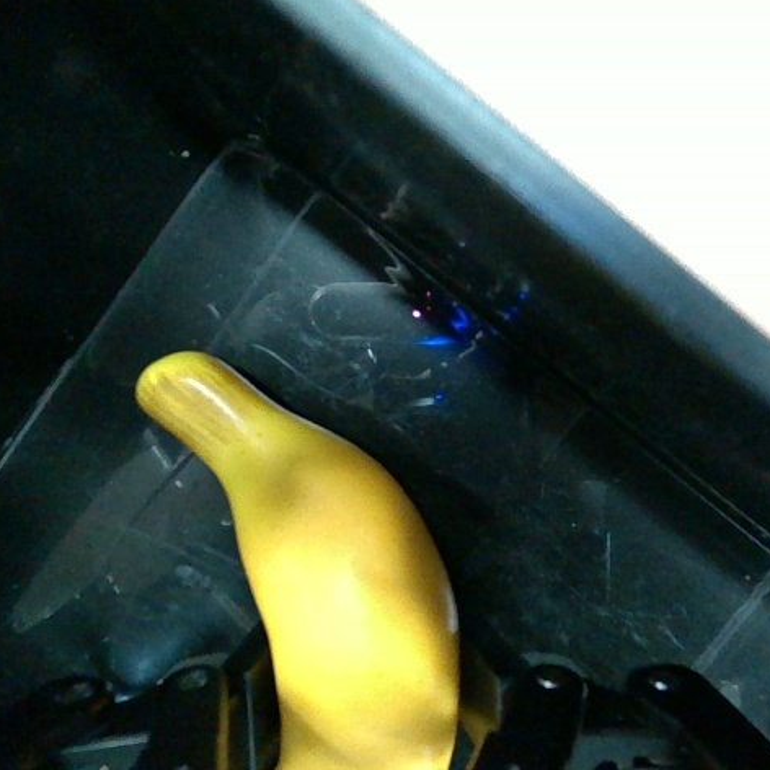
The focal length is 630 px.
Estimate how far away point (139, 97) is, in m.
0.12
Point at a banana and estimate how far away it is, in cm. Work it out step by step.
Location: (349, 581)
Edges: (251, 583), (420, 518)
Span in pixels = sqrt((420 - 251)**2 + (583 - 518)**2) = 181 px
True span ~ 3.5 cm
Depth = focal length * true span / span in pixels = 630 * 3.5 / 181 = 12.2 cm
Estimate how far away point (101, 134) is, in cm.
11.8
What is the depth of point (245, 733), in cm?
11.2
